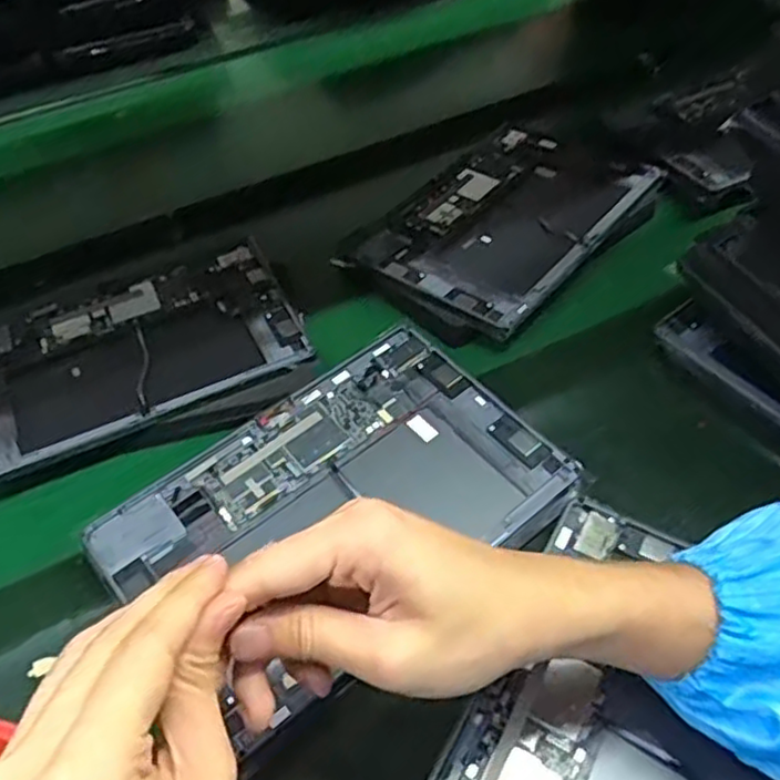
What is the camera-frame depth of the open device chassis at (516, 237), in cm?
66.2
